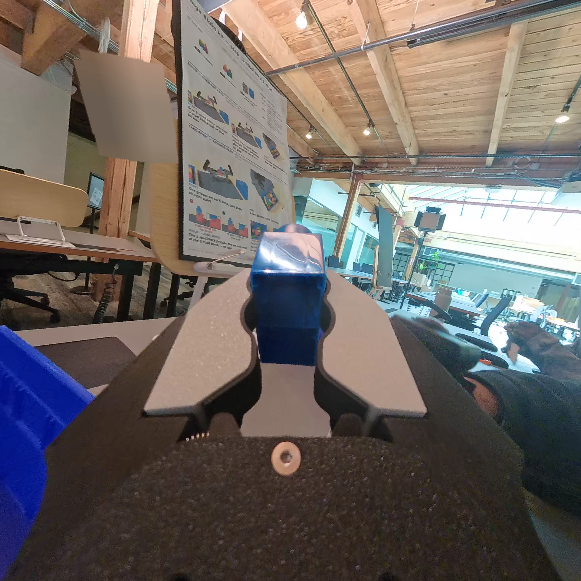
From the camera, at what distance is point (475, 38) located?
8.441 ft

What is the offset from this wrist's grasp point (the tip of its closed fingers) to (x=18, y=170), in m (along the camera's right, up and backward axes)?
(-1.940, 0.847, -1.597)

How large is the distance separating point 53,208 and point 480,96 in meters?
4.78

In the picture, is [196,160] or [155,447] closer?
[155,447]

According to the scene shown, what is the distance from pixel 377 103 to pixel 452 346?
16.181 feet

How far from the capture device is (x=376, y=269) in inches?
50.35

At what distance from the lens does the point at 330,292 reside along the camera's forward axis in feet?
0.35

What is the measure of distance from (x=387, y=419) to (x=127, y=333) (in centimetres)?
52.4

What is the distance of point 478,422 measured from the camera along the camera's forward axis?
6.0 cm

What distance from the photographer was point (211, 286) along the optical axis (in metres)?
2.54

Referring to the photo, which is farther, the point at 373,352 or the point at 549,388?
the point at 549,388

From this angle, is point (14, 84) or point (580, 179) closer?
point (580, 179)

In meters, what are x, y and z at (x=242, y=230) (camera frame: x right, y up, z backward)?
(-0.091, 0.114, -0.463)

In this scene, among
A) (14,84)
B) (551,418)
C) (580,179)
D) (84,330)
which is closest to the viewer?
(551,418)

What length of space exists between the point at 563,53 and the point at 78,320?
17.170ft

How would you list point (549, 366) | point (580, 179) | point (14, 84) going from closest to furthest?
point (549, 366)
point (580, 179)
point (14, 84)

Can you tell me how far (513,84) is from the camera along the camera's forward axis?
2.99 m

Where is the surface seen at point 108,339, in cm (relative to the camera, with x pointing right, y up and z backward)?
(-31.5, -8.6, -42.1)

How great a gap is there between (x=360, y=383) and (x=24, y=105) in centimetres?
738.3

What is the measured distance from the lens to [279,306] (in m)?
0.11

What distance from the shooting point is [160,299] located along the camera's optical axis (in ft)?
9.46

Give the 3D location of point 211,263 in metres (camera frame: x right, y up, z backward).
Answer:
(-0.124, 0.043, -0.383)

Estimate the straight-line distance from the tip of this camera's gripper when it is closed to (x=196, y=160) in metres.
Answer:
0.35

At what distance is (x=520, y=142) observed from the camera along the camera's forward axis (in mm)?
3892

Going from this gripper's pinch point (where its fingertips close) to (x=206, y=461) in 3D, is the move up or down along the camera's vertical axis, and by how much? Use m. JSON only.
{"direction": "down", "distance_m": 0.043}

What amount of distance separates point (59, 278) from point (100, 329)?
10.376ft

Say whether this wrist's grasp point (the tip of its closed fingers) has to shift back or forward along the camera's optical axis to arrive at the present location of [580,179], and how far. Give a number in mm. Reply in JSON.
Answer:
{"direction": "forward", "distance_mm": 3278}
